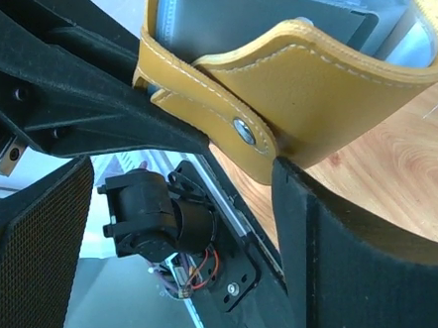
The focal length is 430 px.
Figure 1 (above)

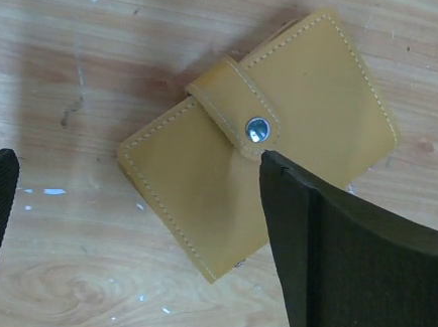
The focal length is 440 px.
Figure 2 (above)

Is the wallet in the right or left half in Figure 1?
Right
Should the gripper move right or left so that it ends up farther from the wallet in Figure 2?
Left
